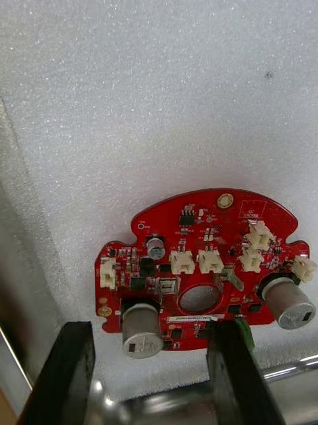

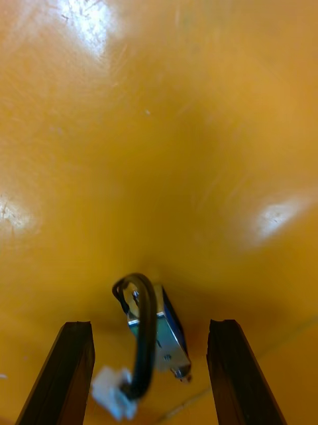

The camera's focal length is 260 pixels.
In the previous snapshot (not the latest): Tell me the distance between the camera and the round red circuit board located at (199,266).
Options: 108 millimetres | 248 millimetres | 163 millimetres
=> 108 millimetres
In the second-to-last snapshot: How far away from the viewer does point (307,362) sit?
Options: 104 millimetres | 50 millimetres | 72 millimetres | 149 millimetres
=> 149 millimetres
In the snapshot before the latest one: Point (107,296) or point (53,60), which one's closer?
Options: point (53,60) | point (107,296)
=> point (53,60)
